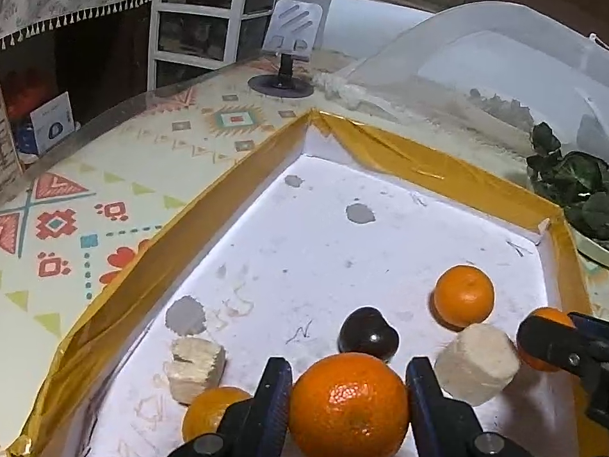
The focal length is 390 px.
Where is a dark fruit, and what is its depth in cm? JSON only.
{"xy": [365, 333], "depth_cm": 18.5}
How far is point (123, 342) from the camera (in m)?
0.158
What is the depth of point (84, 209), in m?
0.227
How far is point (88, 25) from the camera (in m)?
1.101
